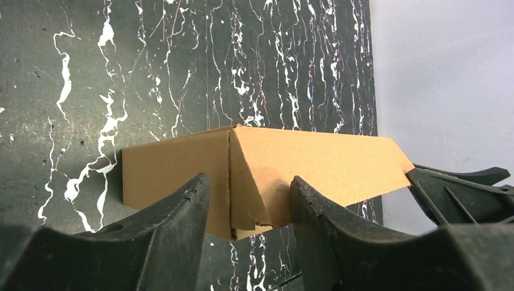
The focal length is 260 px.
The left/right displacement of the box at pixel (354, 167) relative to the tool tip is 0.086 meters to the right.
